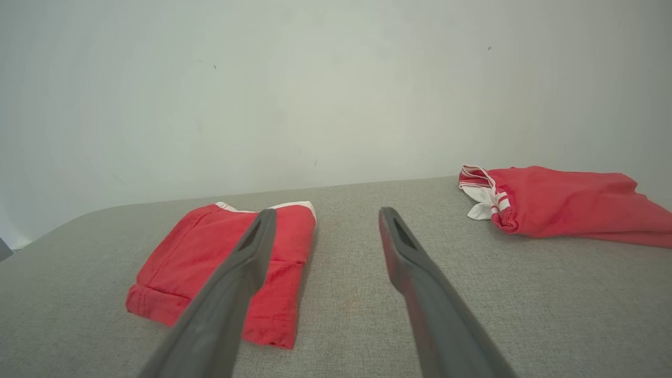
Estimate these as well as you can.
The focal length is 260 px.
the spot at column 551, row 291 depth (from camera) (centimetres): 22
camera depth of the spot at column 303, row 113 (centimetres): 59
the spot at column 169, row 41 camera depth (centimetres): 55
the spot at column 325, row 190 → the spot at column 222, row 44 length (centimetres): 40
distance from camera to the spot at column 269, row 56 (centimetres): 54
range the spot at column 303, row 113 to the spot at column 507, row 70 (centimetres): 44
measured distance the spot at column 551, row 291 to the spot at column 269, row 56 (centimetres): 61
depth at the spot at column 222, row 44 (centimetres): 54
